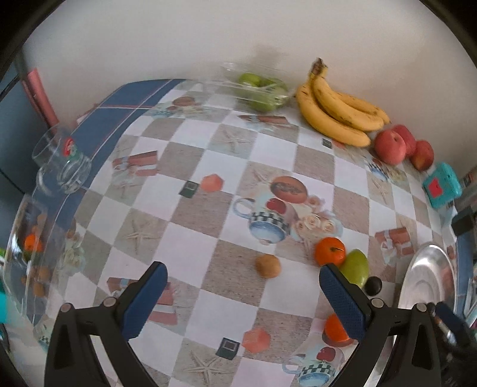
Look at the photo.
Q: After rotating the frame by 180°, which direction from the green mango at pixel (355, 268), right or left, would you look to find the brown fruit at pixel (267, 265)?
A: right
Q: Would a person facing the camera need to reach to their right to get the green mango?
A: no
